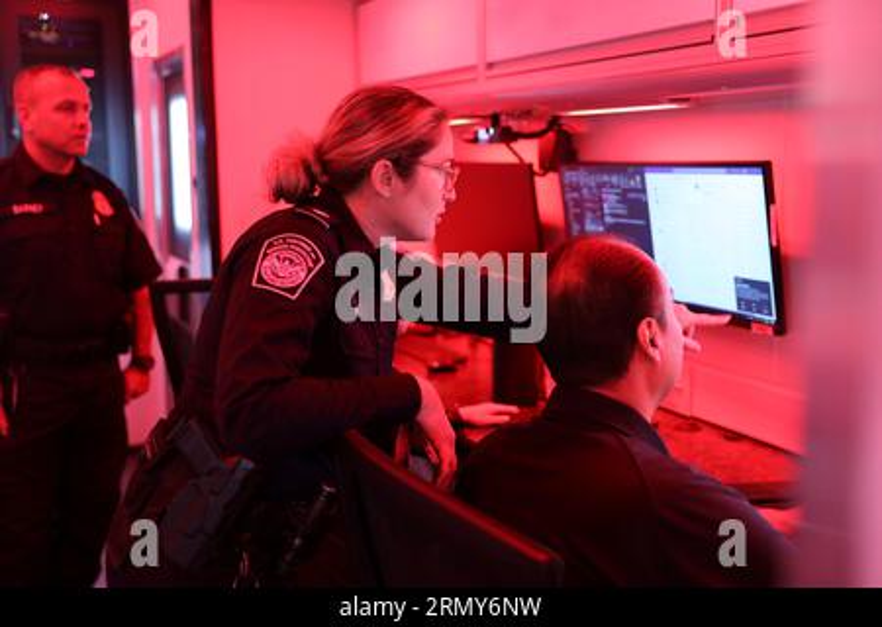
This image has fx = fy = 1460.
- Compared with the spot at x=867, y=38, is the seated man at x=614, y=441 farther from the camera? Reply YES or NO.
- YES.
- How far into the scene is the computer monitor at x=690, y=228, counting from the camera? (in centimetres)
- 345.2 centimetres.
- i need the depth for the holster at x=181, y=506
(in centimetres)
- 262.8 centimetres from the camera.
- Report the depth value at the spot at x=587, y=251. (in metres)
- Around 2.292 metres.
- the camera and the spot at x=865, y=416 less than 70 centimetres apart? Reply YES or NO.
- NO.
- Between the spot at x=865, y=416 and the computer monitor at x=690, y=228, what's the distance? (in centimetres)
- My estimate is 209.8 centimetres.
